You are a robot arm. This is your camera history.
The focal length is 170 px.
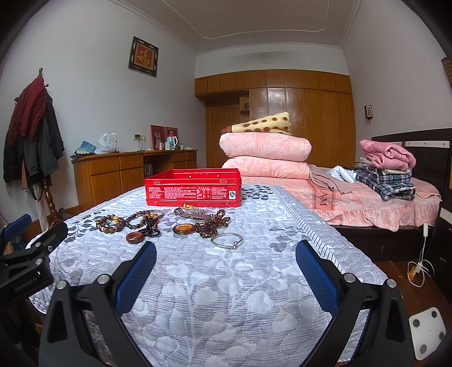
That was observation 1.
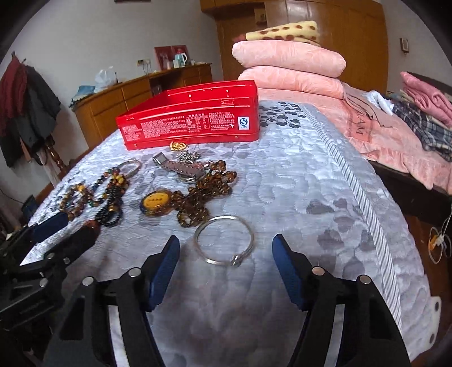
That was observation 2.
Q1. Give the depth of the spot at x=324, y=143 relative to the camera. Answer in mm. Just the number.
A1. 226

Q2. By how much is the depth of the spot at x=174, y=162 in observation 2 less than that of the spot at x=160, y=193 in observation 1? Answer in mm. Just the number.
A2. 188

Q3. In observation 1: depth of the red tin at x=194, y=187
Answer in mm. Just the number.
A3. 398

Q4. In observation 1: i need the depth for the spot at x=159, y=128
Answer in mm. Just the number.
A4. 2759

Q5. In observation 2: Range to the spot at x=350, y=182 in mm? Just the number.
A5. 157

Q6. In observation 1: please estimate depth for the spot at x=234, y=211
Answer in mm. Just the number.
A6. 375

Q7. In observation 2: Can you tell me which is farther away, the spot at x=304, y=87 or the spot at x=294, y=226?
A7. spot at x=304, y=87

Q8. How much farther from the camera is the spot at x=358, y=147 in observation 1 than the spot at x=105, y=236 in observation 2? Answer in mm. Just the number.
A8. 2518

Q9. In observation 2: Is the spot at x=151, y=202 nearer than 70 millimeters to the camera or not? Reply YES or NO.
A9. NO

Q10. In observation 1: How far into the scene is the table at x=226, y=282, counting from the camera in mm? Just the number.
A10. 154

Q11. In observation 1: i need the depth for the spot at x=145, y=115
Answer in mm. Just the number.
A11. 2393

